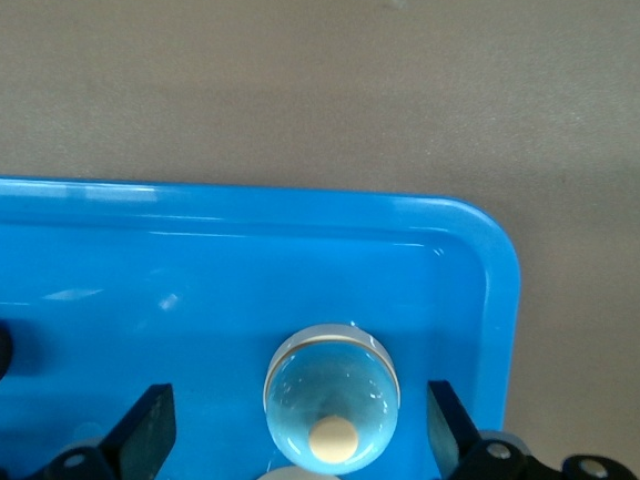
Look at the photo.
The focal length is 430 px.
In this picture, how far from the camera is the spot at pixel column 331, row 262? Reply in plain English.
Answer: The depth of the spot at pixel column 331, row 262 is 7.8in.
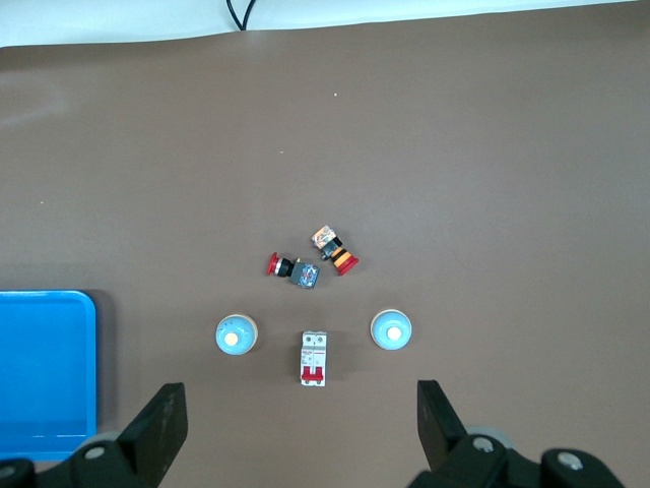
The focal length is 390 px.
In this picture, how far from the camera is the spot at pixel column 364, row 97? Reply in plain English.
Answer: The depth of the spot at pixel column 364, row 97 is 25.0in.
